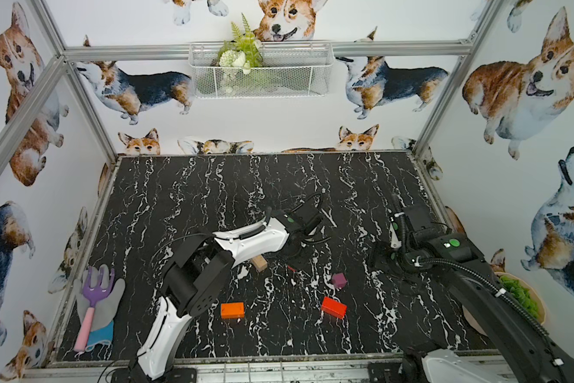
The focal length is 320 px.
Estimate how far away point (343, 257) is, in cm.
96.9
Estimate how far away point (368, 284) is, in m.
0.915
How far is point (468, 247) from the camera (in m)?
0.537
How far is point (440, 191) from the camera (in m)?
1.165
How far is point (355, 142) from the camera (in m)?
1.257
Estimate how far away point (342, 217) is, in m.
1.058
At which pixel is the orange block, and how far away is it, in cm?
(229, 310), 85.1 cm
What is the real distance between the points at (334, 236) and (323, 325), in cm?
27.4
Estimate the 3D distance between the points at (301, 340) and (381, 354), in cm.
20.0
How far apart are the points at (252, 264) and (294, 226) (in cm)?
30.5
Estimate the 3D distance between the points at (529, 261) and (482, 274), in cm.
44.6
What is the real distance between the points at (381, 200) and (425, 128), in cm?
33.4
